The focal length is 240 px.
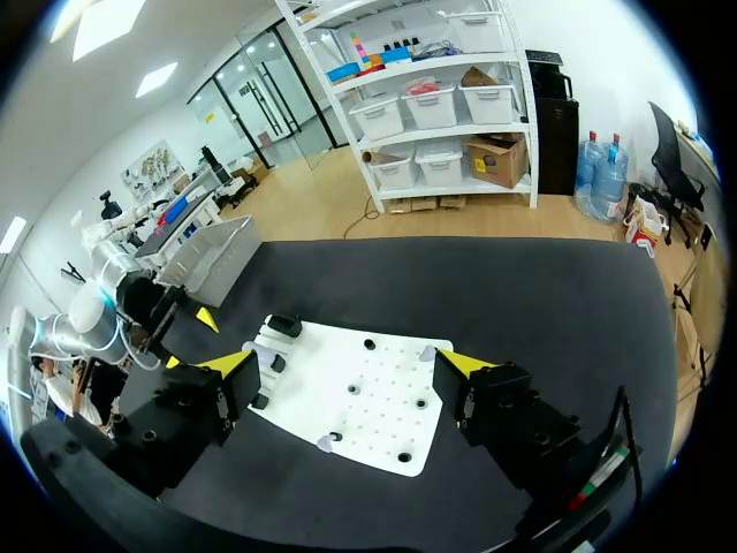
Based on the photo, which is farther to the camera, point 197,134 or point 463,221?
point 197,134

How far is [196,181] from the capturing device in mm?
3322

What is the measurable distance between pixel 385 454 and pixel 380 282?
0.239 m

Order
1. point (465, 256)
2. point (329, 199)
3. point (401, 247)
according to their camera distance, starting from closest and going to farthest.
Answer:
point (465, 256), point (401, 247), point (329, 199)

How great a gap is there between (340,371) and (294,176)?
340.7 centimetres

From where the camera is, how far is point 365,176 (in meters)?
1.631

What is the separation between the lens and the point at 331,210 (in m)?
2.159

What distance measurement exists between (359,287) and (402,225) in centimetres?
135.7

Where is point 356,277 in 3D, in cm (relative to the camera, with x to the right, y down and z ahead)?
(0.3, 1.3, 39.2)

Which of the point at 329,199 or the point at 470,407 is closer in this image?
the point at 470,407

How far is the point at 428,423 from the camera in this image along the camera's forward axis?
0.664ft

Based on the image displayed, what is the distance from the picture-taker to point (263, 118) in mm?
3315

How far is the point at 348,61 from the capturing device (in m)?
1.349

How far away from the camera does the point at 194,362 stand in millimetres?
399

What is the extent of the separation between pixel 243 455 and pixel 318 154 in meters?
3.905

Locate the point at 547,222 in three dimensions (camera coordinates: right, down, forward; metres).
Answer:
(1.208, -0.287, 1.152)

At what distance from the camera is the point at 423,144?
1480mm
